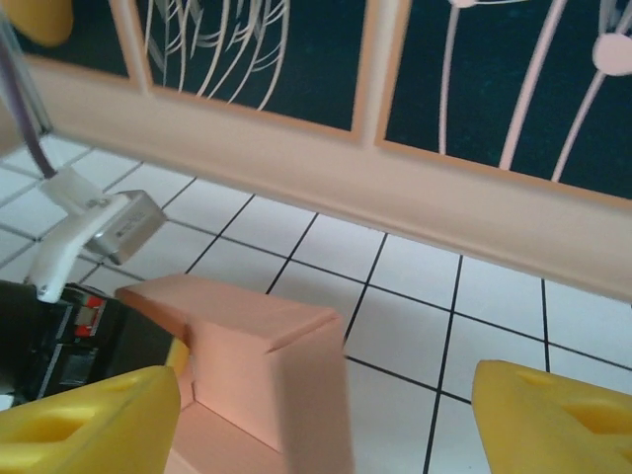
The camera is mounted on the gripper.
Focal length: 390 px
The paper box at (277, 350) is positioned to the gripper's left.
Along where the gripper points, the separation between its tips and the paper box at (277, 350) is 0.048 meters.
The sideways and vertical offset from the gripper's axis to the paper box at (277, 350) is 0.017 meters left and 0.032 meters down.
